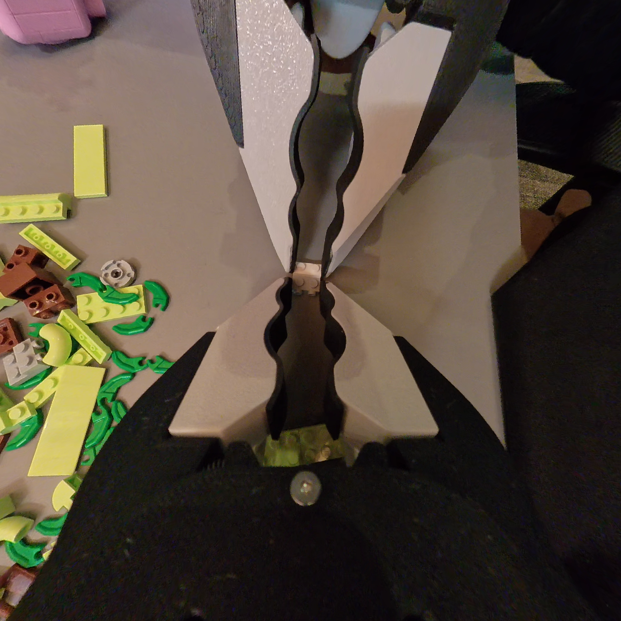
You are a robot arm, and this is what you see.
Out of point (290, 208) and point (612, 53), the one further from the camera is point (612, 53).
Comparing point (65, 480) with point (451, 248), the object at greater depth is point (451, 248).
Point (408, 211) has a depth from the camera of 7 in.
In this image, the depth of point (465, 200) is roughly 7 in.
The distance from the camera to point (15, 36) is 6 in.
